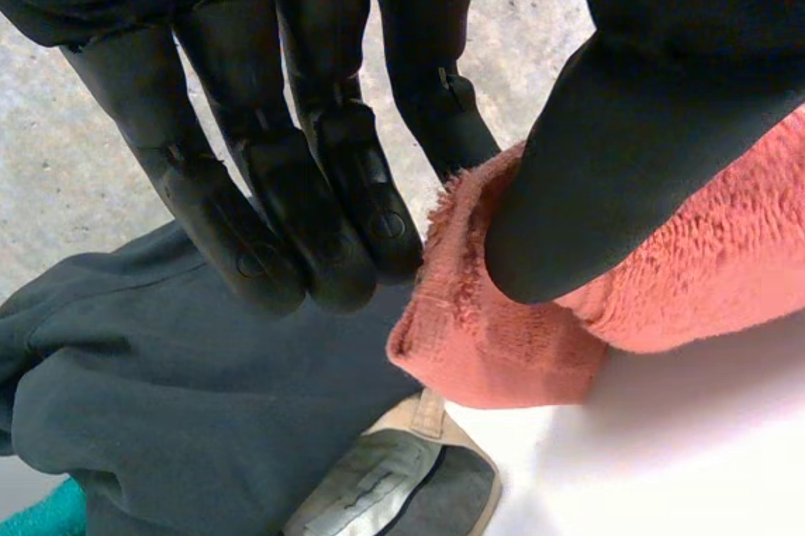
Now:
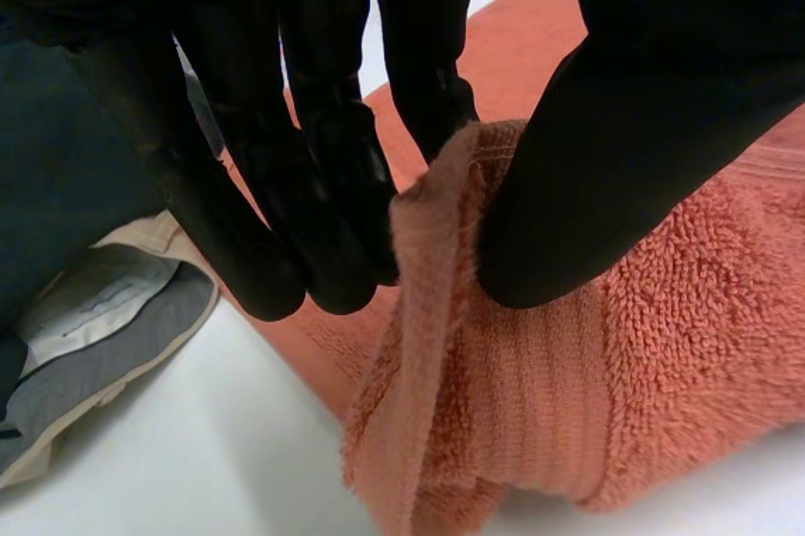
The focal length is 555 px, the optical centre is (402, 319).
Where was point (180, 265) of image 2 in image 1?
[444, 448]
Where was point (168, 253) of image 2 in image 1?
[442, 439]
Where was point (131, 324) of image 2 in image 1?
[397, 522]
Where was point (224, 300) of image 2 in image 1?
[507, 493]
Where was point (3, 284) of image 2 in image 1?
[282, 484]
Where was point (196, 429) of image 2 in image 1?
out of view
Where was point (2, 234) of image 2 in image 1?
[281, 426]
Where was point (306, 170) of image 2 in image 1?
on the gripper
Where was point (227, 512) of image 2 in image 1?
out of view
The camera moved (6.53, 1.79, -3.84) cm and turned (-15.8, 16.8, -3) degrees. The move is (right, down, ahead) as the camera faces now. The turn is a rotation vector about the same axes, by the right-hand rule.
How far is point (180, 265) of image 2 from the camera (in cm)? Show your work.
Match in image 1: (444, 448)
Lens distortion: small
With the camera's turn undone = (444, 448) rotated by (15.8, -16.8, 3) degrees = (276, 290)
Shift in x = 276 - 180 = 96 px
Pixels from centre = 276 - 402 = -126 px
Depth = (focal length * move right - pixels from centre * move ahead) / shift = (555 * 6.53 - (-126) * (-3.84)) / 96 = (3624.15 - 483.84) / 96 = 3140.31 / 96 = 32.7 cm
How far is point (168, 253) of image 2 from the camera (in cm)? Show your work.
Match in image 1: (442, 439)
Lens distortion: small
With the camera's turn undone = (442, 439) rotated by (15.8, -16.8, 3) degrees = (275, 282)
Shift in x = 275 - 168 = 107 px
Pixels from centre = 275 - 402 = -127 px
Depth = (focal length * move right - pixels from centre * move ahead) / shift = (555 * 6.53 - (-127) * (-3.84)) / 107 = (3624.15 - 487.68) / 107 = 3136.47 / 107 = 29.3 cm
